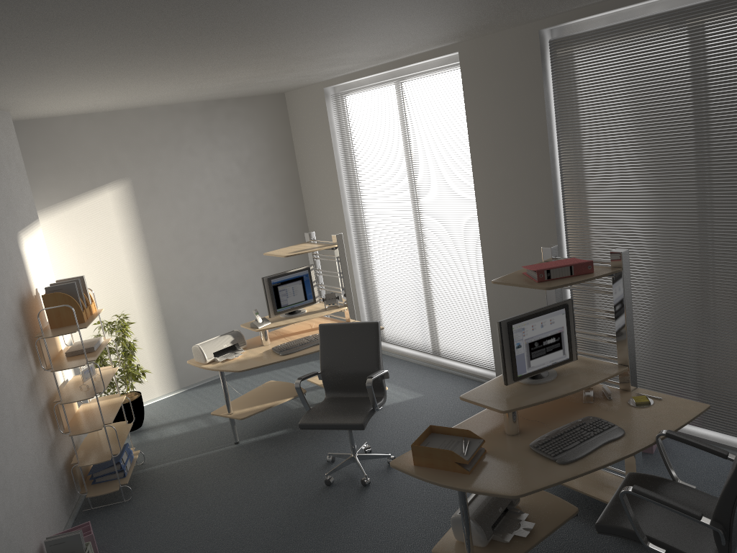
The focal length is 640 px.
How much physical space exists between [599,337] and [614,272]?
1542 mm

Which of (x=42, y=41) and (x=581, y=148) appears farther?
(x=581, y=148)

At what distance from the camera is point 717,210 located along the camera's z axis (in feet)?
13.0

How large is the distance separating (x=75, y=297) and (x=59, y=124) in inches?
85.5

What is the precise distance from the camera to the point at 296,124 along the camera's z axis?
736 cm

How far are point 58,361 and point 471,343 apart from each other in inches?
139

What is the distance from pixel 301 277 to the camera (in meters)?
5.84

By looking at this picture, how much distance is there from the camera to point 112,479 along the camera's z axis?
490cm

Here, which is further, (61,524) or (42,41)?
(61,524)

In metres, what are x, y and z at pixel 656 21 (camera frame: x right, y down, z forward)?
(1.79, -1.58, 3.96)

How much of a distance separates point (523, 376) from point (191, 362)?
3070 mm

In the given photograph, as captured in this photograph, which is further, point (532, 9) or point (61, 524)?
point (61, 524)

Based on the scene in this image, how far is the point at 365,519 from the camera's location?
4129mm

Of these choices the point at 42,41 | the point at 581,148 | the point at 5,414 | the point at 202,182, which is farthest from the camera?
the point at 202,182

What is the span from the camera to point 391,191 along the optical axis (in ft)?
21.0

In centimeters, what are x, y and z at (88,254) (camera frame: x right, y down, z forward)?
(-274, -21, 624)

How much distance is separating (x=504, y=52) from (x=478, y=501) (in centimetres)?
326

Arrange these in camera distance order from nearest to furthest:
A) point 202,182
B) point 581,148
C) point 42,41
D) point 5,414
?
point 42,41 → point 5,414 → point 581,148 → point 202,182

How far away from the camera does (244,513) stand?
4422 mm

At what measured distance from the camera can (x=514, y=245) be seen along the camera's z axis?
5237mm

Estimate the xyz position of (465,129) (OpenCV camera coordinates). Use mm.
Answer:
(824, -1253, 5434)

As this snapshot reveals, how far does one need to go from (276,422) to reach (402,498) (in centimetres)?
184

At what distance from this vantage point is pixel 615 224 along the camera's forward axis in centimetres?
454
